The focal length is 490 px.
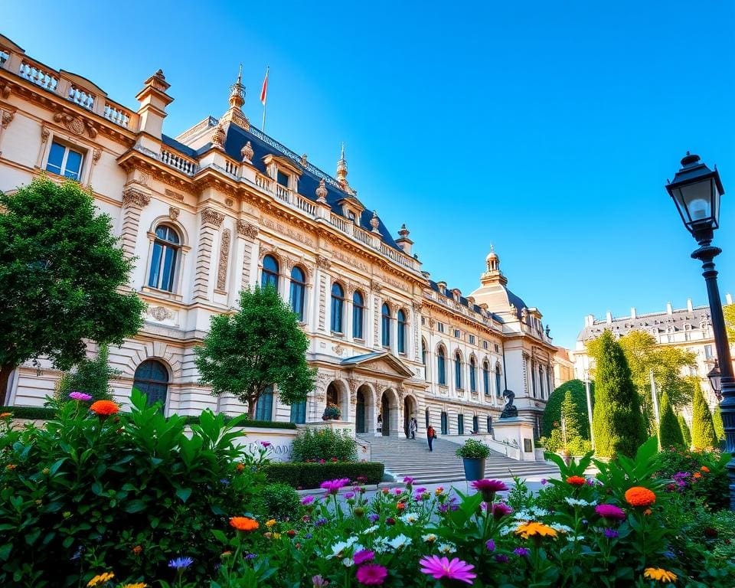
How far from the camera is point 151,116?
2259 cm

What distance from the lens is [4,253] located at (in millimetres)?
13156

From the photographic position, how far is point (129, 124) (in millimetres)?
22250

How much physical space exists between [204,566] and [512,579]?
5.82ft

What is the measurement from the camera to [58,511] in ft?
9.09

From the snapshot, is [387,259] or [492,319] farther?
[492,319]

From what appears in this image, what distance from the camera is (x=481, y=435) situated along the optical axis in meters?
34.1

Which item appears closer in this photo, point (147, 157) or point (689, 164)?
point (689, 164)

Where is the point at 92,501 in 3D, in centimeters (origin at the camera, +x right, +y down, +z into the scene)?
(-159, 120, 284)

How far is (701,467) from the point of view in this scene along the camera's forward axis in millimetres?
8086

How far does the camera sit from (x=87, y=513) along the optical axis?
9.22 ft

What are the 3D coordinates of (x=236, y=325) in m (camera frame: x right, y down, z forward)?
(-4.85, 1.17, 18.16)

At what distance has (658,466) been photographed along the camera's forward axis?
3.31 metres

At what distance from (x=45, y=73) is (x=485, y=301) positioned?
49840 mm

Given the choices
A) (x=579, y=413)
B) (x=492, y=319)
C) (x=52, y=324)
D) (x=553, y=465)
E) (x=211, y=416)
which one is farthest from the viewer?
(x=492, y=319)

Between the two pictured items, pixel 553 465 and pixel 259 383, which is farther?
pixel 553 465

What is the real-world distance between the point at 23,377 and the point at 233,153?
51.6 feet

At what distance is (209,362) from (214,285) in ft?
16.6

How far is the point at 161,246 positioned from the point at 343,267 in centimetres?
1110

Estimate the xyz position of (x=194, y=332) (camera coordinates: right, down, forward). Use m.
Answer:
(-7.49, 1.67, 21.20)

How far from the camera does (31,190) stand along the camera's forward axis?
46.5 ft

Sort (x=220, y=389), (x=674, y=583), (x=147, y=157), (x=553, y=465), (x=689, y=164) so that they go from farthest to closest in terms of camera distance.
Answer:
(x=553, y=465) → (x=147, y=157) → (x=220, y=389) → (x=689, y=164) → (x=674, y=583)

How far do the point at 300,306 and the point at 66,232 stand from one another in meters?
14.5
